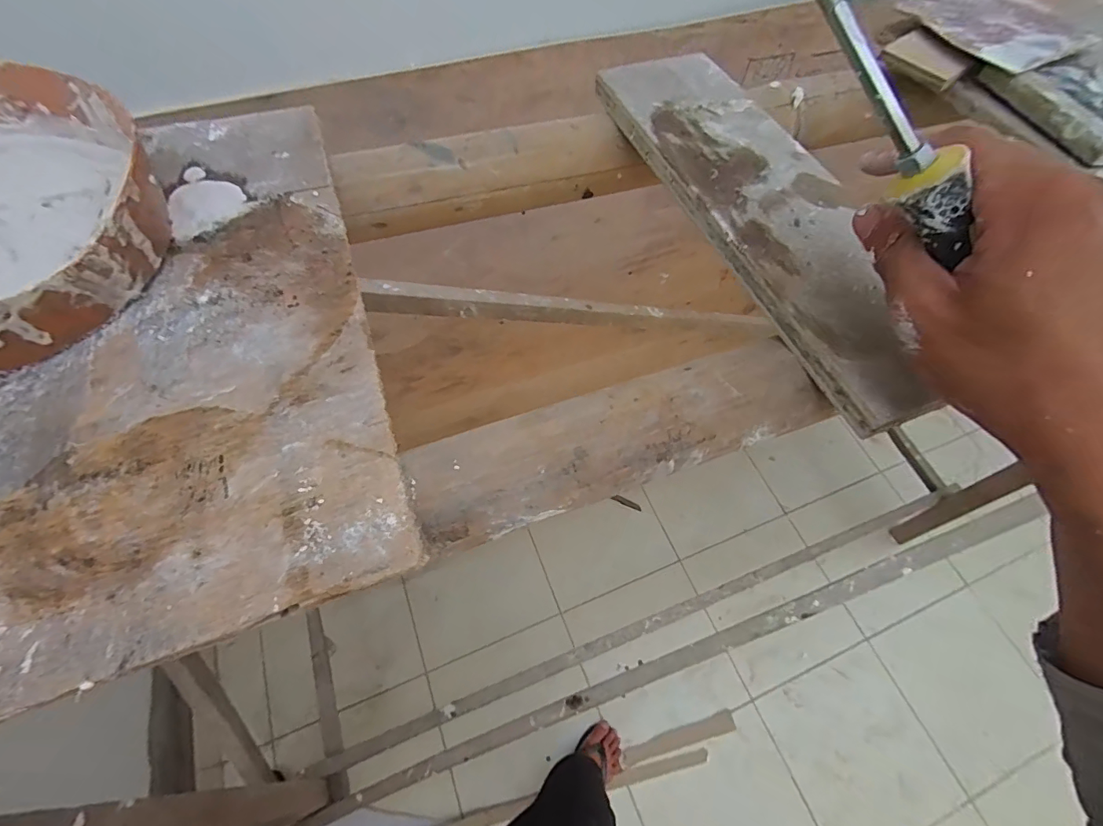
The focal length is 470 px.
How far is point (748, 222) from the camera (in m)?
0.30
